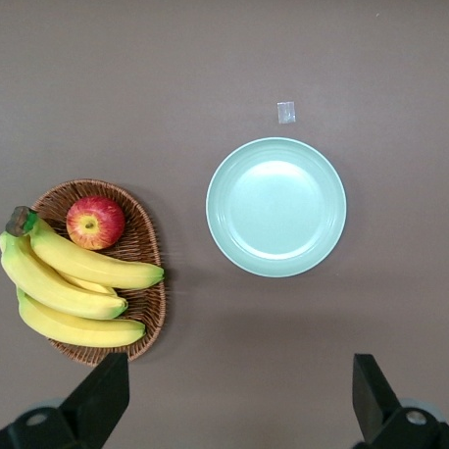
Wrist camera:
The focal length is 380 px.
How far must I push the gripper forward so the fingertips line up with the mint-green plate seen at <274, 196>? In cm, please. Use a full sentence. Only counting the approach direction, the mint-green plate seen at <274, 196> is forward of the fingertip plane by 39.7 centimeters.
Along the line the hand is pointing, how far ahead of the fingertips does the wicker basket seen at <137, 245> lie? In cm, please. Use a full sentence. Along the gripper's pointing direction, the wicker basket seen at <137, 245> lies ahead of the fingertips by 40.6 centimeters.
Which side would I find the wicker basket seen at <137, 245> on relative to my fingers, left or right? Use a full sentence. With the gripper as reference, the wicker basket seen at <137, 245> sits to the left.
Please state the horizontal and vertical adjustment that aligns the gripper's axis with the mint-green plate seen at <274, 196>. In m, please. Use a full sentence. The alignment correction needed for the mint-green plate seen at <274, 196> in the gripper frame is 0.023 meters to the right and 0.059 meters up.
